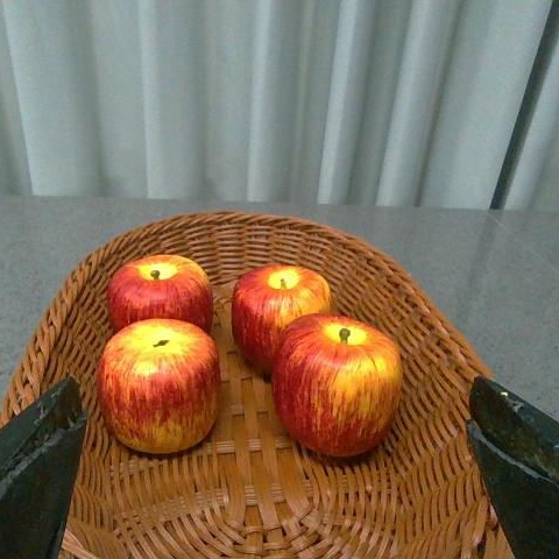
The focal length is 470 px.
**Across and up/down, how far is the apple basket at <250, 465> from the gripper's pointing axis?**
0.5 centimeters right; 14.1 centimeters down

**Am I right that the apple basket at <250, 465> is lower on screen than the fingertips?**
yes

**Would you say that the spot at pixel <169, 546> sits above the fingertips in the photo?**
no

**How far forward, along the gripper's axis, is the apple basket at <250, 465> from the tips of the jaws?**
around 9.3 centimeters

